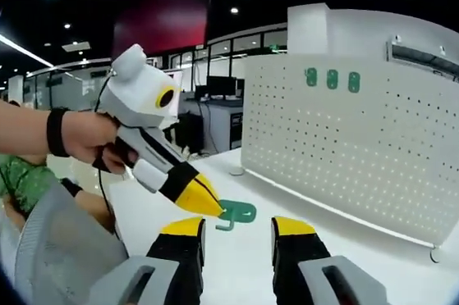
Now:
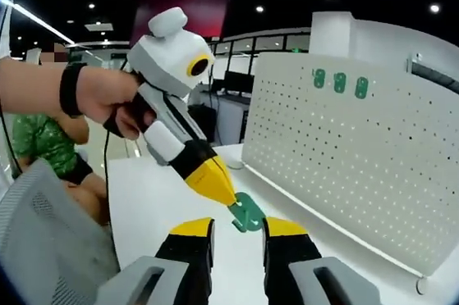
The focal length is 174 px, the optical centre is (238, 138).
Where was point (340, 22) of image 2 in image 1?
[316, 14]
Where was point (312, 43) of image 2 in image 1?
[290, 39]
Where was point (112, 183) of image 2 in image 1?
[117, 208]
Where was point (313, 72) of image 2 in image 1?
[305, 72]
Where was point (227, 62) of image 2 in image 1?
[207, 67]
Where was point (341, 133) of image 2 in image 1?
[339, 127]
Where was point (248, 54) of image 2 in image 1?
[226, 56]
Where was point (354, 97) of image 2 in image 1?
[347, 91]
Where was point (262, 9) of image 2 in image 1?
[237, 10]
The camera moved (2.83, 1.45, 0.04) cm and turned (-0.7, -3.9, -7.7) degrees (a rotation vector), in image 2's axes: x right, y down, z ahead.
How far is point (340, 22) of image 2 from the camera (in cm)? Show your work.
Match in image 1: (316, 14)
Lens distortion: too large to triangulate
Estimated depth: about 189.4 cm
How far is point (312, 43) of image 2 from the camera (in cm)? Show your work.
Match in image 1: (290, 39)
Lens distortion: too large to triangulate
Estimated depth: about 236.0 cm
